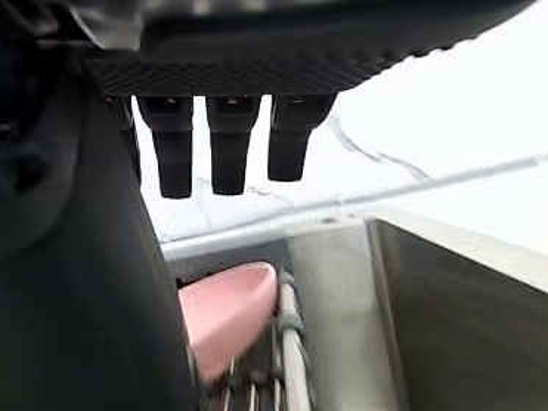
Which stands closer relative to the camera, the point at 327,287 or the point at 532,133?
the point at 327,287

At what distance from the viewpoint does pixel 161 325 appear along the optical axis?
0.067m

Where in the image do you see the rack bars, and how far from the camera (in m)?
(290, 391), 0.150 m

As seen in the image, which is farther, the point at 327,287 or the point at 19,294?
the point at 327,287

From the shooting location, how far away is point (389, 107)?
50.6cm

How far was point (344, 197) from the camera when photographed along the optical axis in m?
0.513

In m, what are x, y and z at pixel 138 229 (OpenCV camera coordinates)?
(-0.020, 0.004, 0.063)

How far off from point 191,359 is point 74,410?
28 millimetres

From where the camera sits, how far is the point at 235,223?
520mm

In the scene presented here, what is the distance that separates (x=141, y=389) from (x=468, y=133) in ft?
1.659

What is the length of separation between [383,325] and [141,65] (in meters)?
0.336

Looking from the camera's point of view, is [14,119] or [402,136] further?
[402,136]

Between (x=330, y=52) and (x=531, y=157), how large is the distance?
0.512 metres

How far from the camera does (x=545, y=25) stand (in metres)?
0.500

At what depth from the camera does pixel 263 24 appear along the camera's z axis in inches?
2.21

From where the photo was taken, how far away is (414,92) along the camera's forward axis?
0.505 metres

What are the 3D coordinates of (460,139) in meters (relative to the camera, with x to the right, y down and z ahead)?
(0.193, -0.069, 0.509)

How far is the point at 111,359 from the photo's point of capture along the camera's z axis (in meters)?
0.060

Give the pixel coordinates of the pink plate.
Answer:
(226, 309)
